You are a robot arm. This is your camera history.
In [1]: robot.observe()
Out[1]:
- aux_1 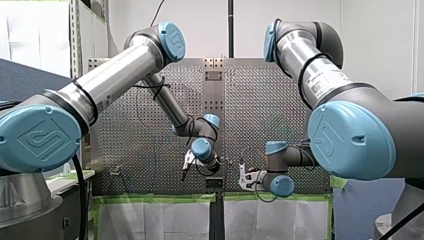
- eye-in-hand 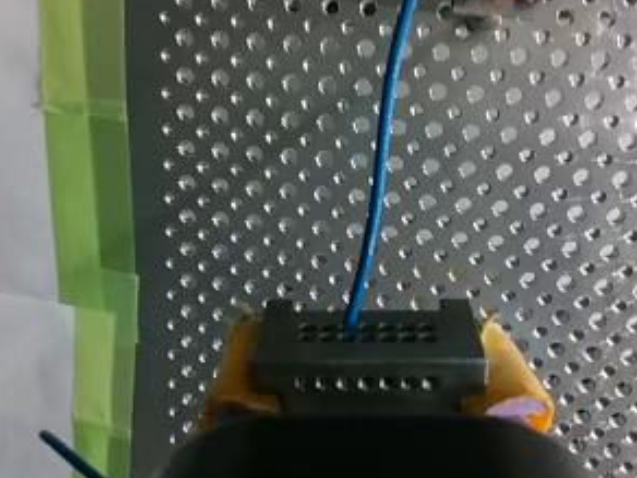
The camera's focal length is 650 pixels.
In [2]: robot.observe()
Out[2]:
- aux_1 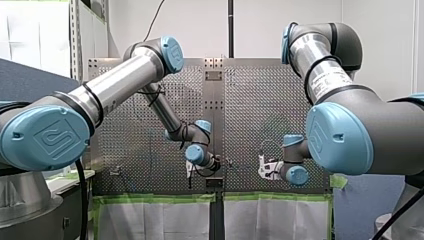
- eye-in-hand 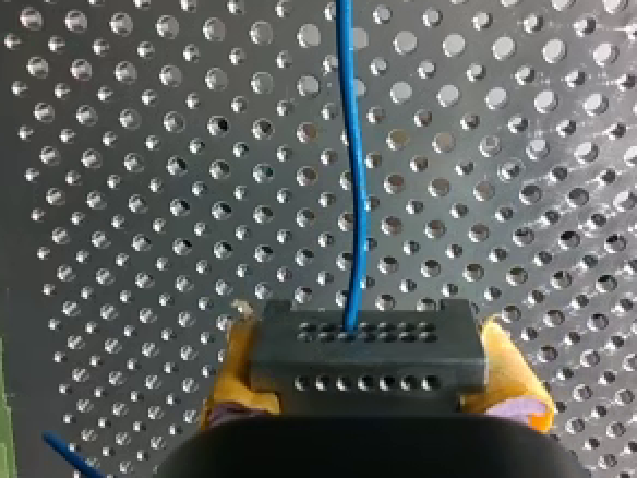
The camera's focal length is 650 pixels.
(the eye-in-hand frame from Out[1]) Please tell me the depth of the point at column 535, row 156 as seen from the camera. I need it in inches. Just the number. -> 13.6
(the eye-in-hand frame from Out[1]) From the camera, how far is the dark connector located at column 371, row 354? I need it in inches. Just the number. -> 4.5
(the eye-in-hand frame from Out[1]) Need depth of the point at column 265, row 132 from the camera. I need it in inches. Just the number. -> 14.6
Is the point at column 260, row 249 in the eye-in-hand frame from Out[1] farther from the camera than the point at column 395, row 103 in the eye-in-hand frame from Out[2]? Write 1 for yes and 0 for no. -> 1
